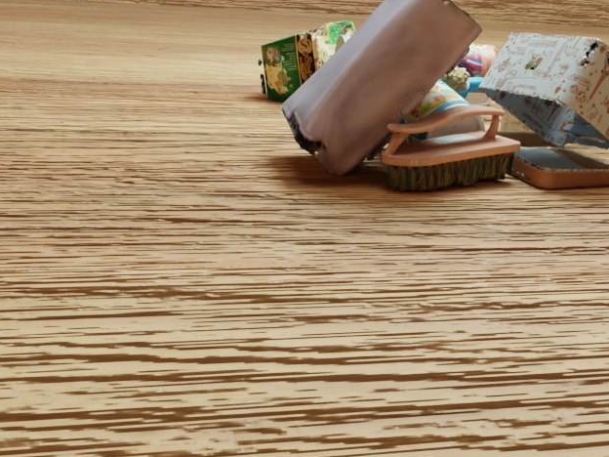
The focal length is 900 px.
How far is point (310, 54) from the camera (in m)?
1.224
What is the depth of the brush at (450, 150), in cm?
85.9
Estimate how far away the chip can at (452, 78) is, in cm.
120.8
